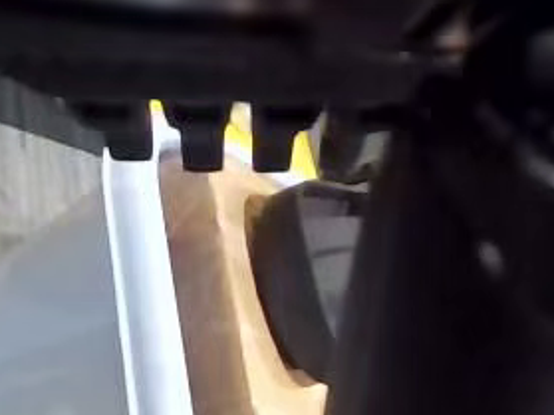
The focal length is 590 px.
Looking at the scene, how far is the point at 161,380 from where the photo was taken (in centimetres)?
31.4

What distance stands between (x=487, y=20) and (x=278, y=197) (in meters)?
0.340

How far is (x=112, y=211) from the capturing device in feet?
1.123

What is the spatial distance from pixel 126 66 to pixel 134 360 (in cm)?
28.6

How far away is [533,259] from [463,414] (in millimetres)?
19

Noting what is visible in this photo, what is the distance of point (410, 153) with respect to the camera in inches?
2.49

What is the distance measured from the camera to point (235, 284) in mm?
362

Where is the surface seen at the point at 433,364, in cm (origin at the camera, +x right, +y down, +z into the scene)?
(1.7, 1.7, 6.4)

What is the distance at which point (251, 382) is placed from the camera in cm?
34.3

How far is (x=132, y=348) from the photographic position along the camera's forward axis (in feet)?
1.057

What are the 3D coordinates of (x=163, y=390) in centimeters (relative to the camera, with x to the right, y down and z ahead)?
(-6.1, 9.9, 31.3)

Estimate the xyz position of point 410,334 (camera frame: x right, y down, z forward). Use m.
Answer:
(0.014, 0.014, 0.065)

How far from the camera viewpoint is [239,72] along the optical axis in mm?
60

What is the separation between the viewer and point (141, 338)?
320 mm

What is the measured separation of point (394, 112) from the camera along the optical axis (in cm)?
6.6
